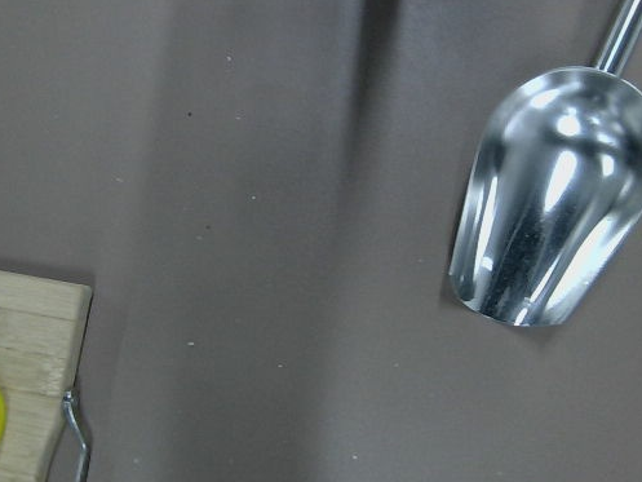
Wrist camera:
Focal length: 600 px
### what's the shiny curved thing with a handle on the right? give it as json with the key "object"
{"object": "metal scoop"}

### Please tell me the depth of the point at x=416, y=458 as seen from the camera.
Its depth is about 0.355 meters.

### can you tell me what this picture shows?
a shiny metal scoop lies on a plain brownish-grey surface, with part of a pale wooden object and a bent metal wire at the left edge.

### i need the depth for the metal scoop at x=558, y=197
Approximately 0.337 meters.

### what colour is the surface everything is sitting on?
brownish grey

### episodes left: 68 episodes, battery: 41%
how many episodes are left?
68 episodes

